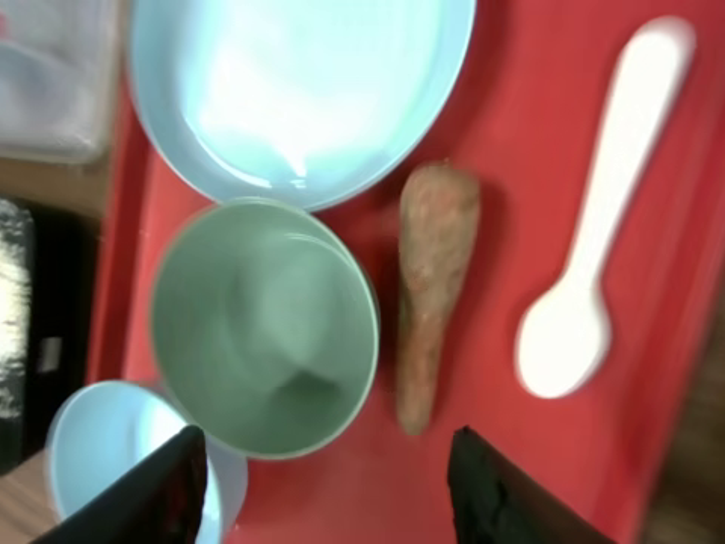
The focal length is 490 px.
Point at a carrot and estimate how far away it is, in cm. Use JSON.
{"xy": [441, 191], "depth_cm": 20.3}
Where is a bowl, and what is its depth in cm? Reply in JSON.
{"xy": [263, 301], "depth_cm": 27.2}
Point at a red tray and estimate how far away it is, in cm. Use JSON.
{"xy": [360, 493], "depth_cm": 26.1}
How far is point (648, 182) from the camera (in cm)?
20.2
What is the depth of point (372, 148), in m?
0.242
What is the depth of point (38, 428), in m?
0.319
